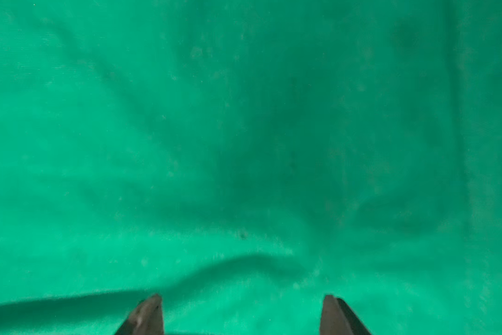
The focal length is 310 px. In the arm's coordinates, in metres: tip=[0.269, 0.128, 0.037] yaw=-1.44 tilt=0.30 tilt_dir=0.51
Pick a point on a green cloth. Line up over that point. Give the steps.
Green cloth: at (161, 73)
Going straight down, the gripper lands at: (253, 254)
Gap right in the picture: about -0.036 m
Gap up in the picture: about 0.067 m
Picture right, in the arm's axes = (cos(yaw), sin(yaw)) = (cos(-1.44), sin(-1.44)) = (0.130, -0.991)
Picture up, in the arm's axes = (-sin(yaw), cos(yaw)) = (0.991, 0.130)
Move = gap right * picture right + gap up * picture up = -0.036 * (0.130, -0.991) + 0.067 * (0.991, 0.130) = (0.062, 0.044) m
Goal = tip + move = (0.269, 0.128) + (0.062, 0.044) = (0.331, 0.172) m
Length of the move = sqrt(0.062^2 + 0.044^2) = 0.076 m
Lined up already (within 0.02 m)? 0.076 >= 0.02, so no
